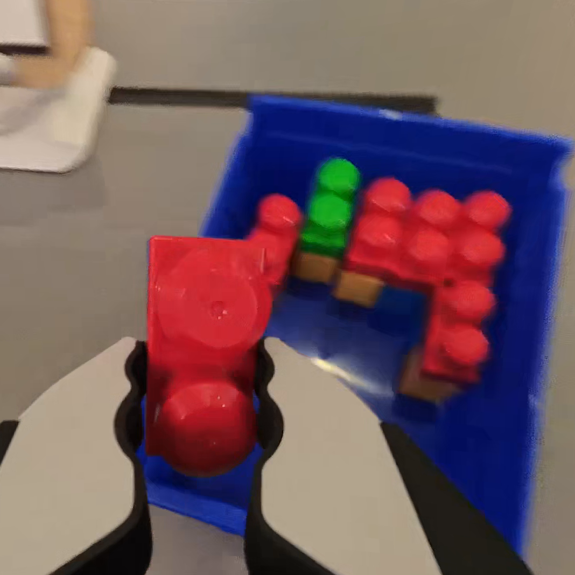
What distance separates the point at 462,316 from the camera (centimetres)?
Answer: In camera coordinates, the point at 462,316 has a depth of 30.3cm.
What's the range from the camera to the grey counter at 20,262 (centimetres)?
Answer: Looking through the camera, the grey counter at 20,262 is about 38.8cm away.
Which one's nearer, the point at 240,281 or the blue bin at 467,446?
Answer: In the comparison between the point at 240,281 and the blue bin at 467,446, the closer to the camera is the point at 240,281.
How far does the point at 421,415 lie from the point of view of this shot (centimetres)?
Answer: The camera is separated from the point at 421,415 by 34.4cm.
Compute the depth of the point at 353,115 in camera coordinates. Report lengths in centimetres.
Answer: The distance between the lens and the point at 353,115 is 34.6cm.
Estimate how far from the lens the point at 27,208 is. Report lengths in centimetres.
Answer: In this image, the depth of the point at 27,208 is roughly 41.8cm.
